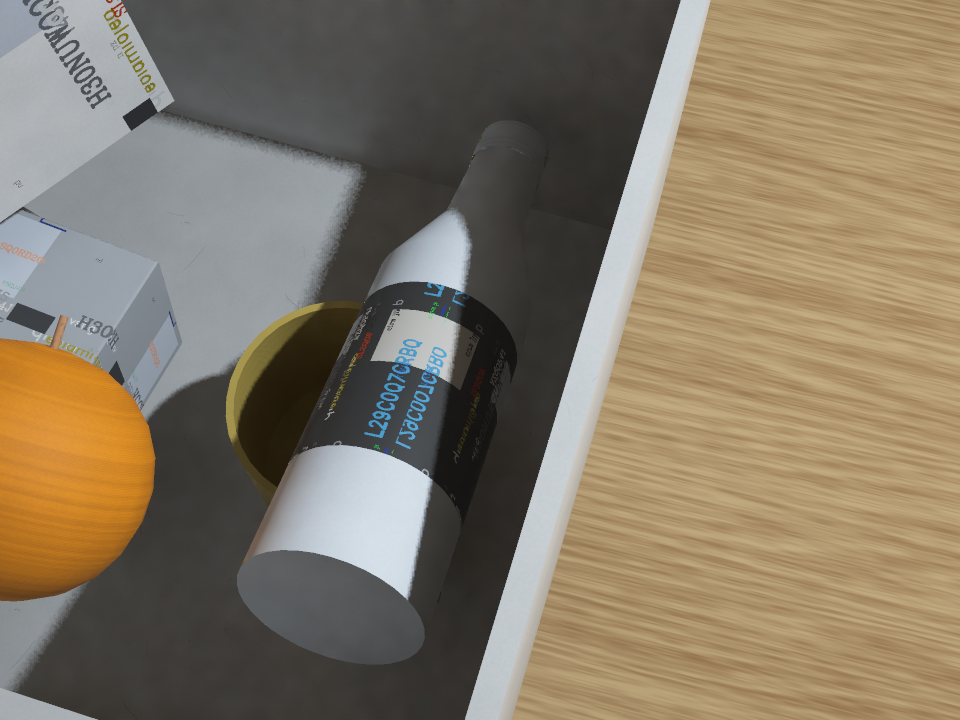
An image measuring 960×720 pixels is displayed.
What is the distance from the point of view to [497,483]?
1.842 ft

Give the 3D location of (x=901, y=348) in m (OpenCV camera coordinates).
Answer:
(0.194, -0.005, 0.588)

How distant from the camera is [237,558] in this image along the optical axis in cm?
55.0

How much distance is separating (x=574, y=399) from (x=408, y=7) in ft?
0.714

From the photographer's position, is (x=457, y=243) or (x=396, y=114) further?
(x=396, y=114)

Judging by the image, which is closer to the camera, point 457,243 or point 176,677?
point 457,243

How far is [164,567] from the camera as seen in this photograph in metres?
0.548

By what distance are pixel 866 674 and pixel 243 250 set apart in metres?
0.337

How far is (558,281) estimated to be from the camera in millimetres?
598

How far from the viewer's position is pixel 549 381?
22.81 inches

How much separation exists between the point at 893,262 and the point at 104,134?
1.197ft

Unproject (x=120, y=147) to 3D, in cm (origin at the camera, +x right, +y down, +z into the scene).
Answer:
(-17.7, -10.4, 62.7)

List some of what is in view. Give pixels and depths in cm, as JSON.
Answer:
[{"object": "bottle", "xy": [403, 425], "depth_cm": 39.8}]

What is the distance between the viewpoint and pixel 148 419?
22.59 inches

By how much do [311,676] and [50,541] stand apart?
0.200 metres

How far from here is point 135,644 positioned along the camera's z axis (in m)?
0.536

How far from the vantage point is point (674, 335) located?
0.591m

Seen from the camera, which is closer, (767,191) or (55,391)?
(55,391)
